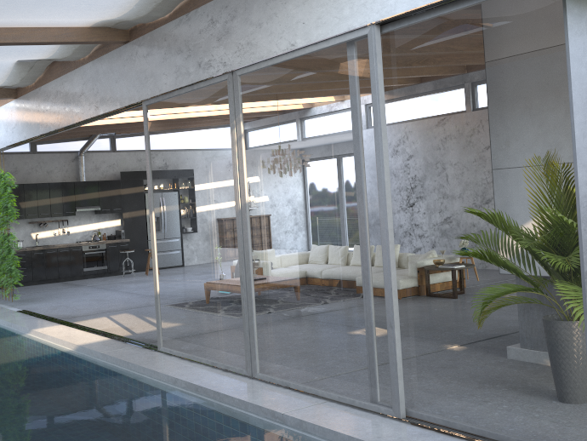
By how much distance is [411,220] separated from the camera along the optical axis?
5.19 metres

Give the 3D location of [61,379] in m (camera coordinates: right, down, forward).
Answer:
(-2.28, 1.56, 7.37)

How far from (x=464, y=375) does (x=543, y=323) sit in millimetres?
716

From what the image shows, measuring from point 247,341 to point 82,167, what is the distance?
40.0 feet

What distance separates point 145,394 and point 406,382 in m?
2.46

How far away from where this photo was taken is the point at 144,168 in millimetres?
18985

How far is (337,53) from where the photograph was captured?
5.54m

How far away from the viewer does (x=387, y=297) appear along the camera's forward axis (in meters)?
5.30

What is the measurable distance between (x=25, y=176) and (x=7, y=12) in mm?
11160

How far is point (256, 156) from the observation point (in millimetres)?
6465

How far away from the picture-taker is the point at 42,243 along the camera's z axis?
17.4m

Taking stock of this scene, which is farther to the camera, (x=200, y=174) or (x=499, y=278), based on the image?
(x=200, y=174)

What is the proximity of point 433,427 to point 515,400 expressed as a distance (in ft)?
2.14

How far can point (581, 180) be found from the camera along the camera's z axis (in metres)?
4.07

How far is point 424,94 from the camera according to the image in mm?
5015

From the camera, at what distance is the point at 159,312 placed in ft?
26.7

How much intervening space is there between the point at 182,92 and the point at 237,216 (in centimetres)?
152

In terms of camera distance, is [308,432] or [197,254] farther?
[197,254]

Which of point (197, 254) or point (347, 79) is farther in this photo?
point (197, 254)

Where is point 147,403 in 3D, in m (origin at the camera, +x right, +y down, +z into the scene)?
(-1.22, 1.53, 6.28)

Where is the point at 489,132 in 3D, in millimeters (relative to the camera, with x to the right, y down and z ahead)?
(1182, -534, 4622)

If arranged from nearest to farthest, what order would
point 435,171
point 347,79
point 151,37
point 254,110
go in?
point 435,171 < point 347,79 < point 254,110 < point 151,37

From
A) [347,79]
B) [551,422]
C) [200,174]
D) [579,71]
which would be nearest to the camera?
[579,71]
